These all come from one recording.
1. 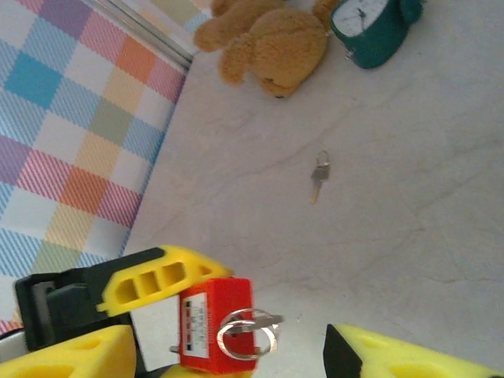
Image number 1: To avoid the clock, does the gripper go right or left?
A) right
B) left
B) left
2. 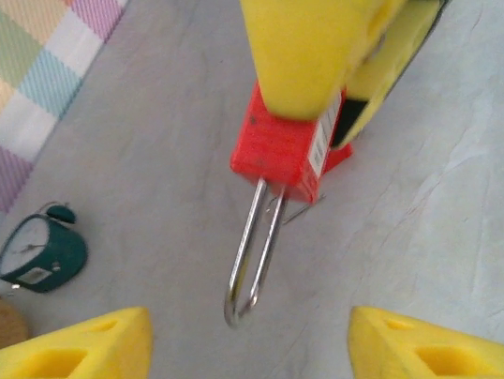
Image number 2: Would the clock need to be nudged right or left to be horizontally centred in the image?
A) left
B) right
B) right
